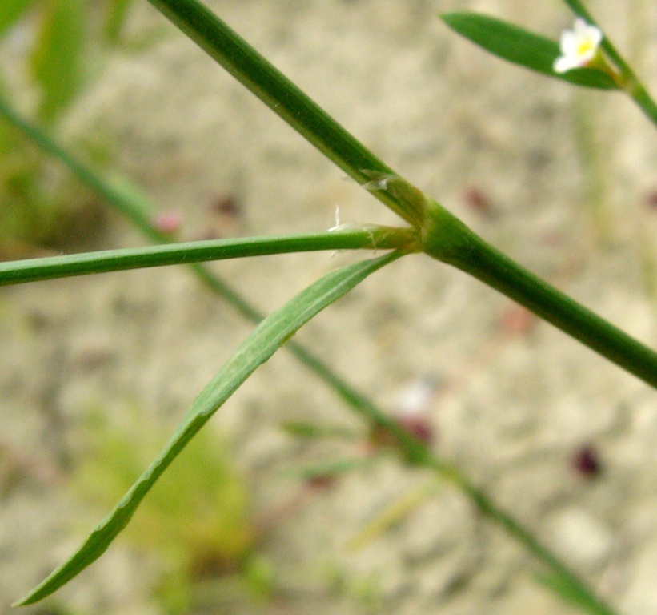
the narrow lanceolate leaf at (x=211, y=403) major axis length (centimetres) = 2.5
